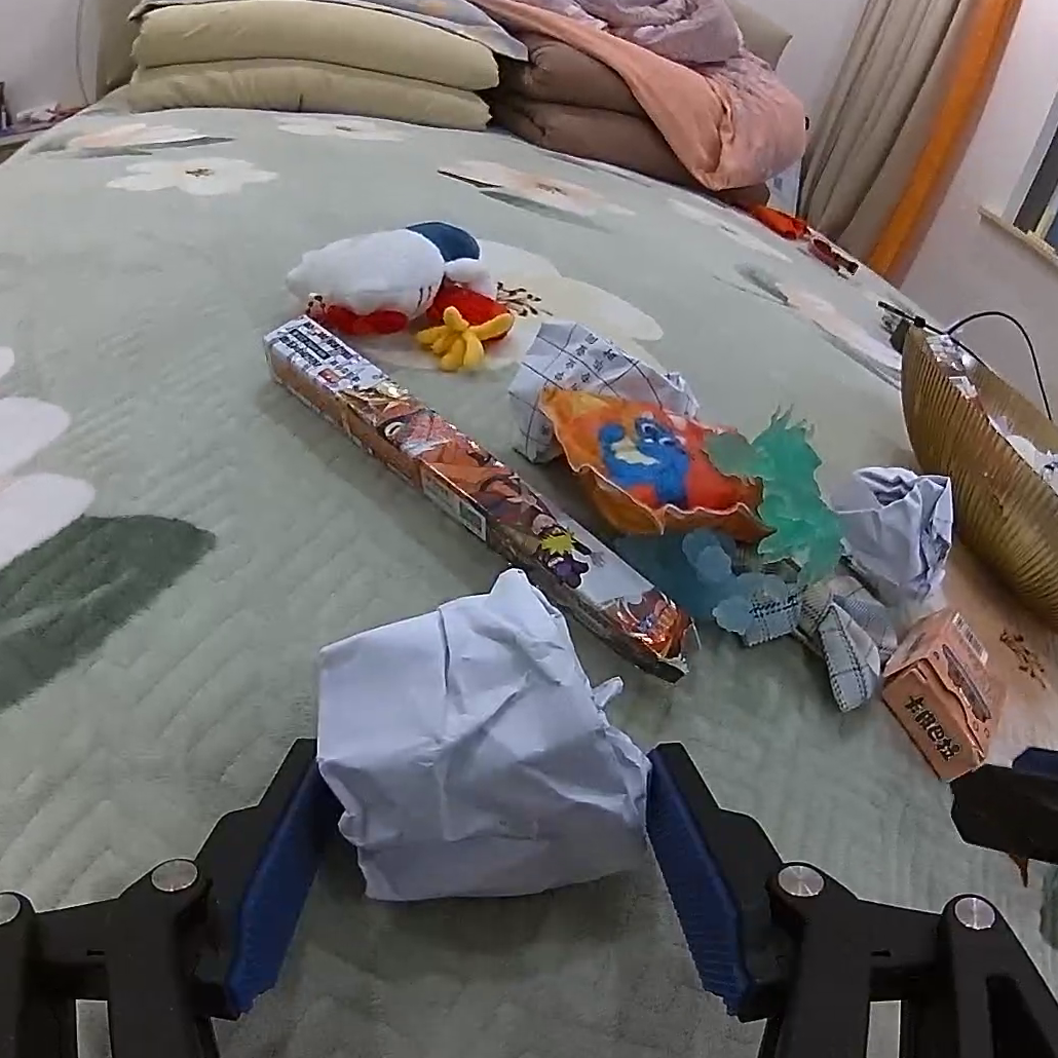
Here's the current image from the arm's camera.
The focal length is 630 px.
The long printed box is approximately 0.02 metres in width.
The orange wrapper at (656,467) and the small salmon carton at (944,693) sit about 0.11 metres from each other.
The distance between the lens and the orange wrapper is 0.16 metres.
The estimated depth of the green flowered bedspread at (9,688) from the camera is 0.11 metres.
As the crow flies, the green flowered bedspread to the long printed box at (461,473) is 0.12 metres.
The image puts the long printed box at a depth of 0.16 metres.
